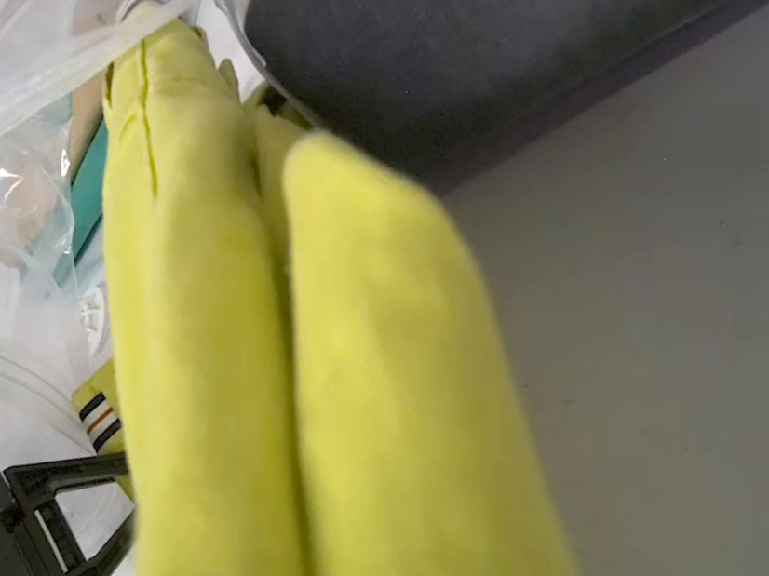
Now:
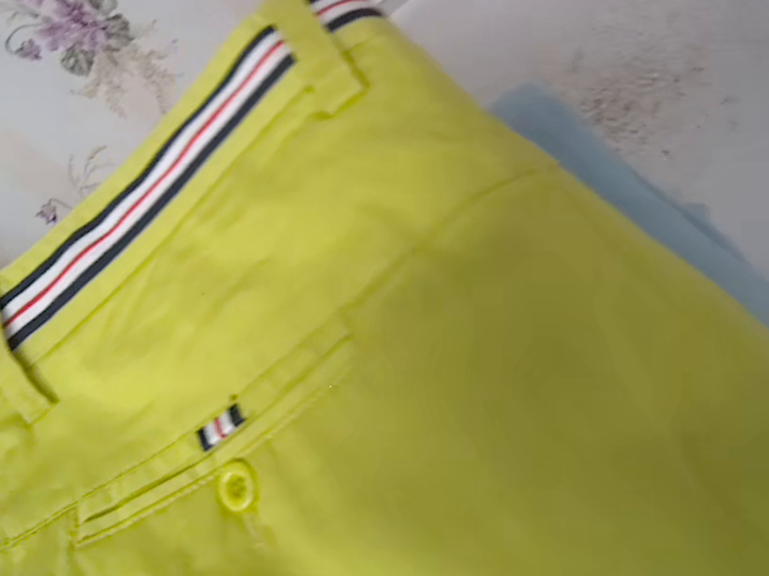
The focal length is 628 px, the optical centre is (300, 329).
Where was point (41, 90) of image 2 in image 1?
out of view
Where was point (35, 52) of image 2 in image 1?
out of view
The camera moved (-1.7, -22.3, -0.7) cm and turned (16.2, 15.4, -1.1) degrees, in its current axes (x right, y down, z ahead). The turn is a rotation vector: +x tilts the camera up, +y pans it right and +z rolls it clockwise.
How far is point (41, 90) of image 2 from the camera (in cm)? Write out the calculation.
Same point in image 1: out of view, so can't triangulate
Depth ≈ 49.2 cm
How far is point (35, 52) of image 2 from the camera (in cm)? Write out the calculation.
Same point in image 1: out of view, so can't triangulate
Depth ≈ 46.8 cm
